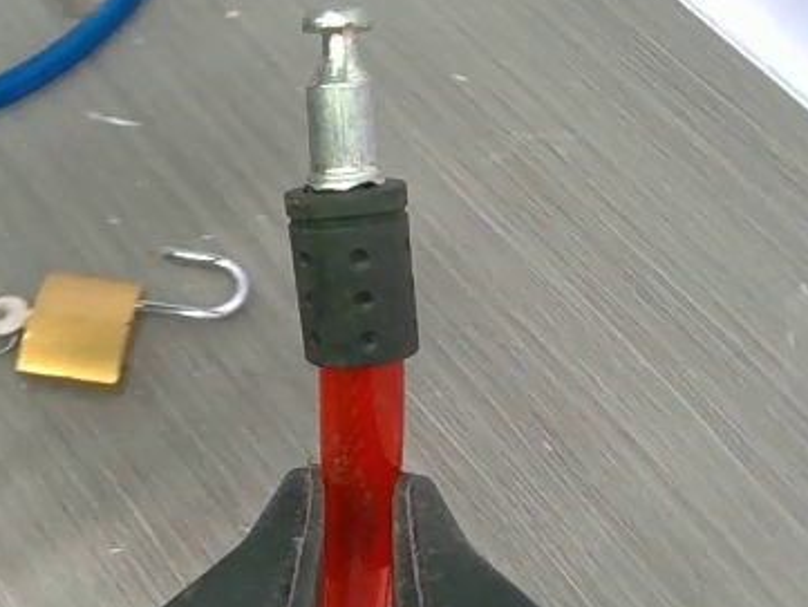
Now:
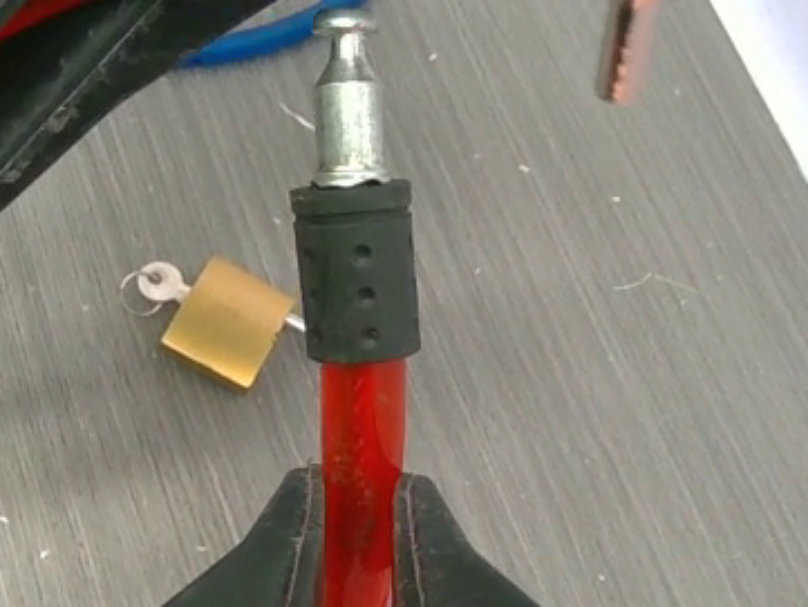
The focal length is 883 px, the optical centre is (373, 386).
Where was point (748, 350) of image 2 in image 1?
[648, 174]
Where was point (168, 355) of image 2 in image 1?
[32, 380]
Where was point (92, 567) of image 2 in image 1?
[12, 603]
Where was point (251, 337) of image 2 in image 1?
[104, 335]
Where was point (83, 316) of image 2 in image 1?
out of view
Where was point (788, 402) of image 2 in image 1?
[707, 210]
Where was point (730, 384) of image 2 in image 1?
[637, 213]
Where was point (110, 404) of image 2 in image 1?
out of view
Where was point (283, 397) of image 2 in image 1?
[164, 384]
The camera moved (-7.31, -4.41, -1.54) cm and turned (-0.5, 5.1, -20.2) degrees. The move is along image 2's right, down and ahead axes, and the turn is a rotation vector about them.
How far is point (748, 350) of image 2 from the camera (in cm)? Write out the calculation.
In image 1: (648, 174)
Lens distortion: small
Corrected for the turn = (648, 174) rotated by (0.5, -5.1, 20.2) degrees = (621, 264)
Shift in x = 621 - 748 = -127 px
Pixels from centre = 621 - 373 = 248 px
Depth = (focal length * move right - pixels from centre * move ahead) / shift = (883 * (-7.31) - 248 * (-1.54)) / (-127) = (-6454.73 - (-381.92)) / (-127) = -6072.81 / (-127) = 47.8 cm
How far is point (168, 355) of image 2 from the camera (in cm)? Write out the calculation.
In image 1: (32, 380)
Lens distortion: small
Corrected for the turn = (32, 380) rotated by (0.5, -5.1, 20.2) degrees = (-35, 236)
Shift in x = -35 - 168 = -203 px
Pixels from centre = -35 - 373 = -408 px
Depth = (focal length * move right - pixels from centre * move ahead) / shift = (883 * (-7.31) - (-408) * (-1.54)) / (-203) = (-6454.73 - 628.32) / (-203) = -7083.05 / (-203) = 34.9 cm
